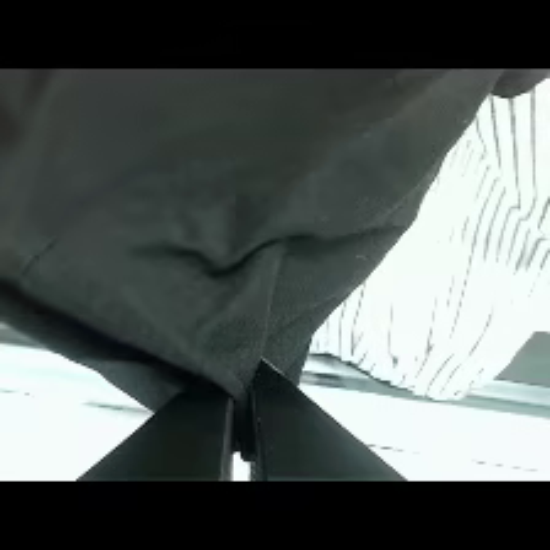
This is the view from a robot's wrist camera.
Quick one: depth of the surface at 499,438 (centimeters)? Round it.
41 centimetres
Measure the straight-line distance from the surface at 423,453 to the surface at 416,430. Measure in centimeters. Round it.
2 centimetres
How far is the surface at 421,433 from where the picture was taken (centimeters)? Round it.
42 centimetres
Tell me the distance from the viewpoint to the surface at 394,430. Measure in centimeters. Round it.
42 centimetres
distance from camera to the surface at 403,445 (centimeters)? Round it.
42 centimetres
Would the surface at 423,453 be more than 100 centimetres from the camera in this shot?
nope
